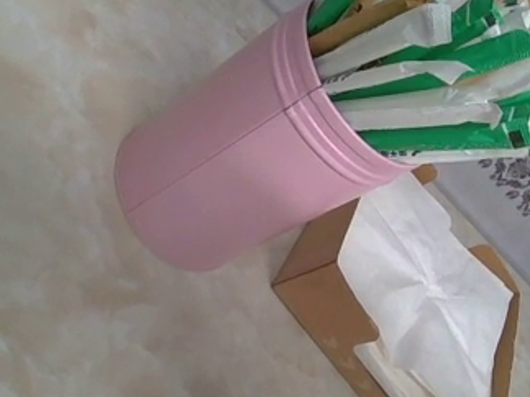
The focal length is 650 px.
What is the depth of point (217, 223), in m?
0.365
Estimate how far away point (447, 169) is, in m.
0.740
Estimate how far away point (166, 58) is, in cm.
47.2
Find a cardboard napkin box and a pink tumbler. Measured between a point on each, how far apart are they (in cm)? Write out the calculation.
Cardboard napkin box: pixel (312, 286), depth ≈ 43.9 cm
Pink tumbler: pixel (253, 155), depth ≈ 32.3 cm
Gap in the image plane ≈ 8.8 cm
Depth gap = 43.9 − 32.3 = 11.6 cm
Total distance = √(gap in the image plane² + depth gap²) = √(8.8² + 11.6²) = 14.6 cm
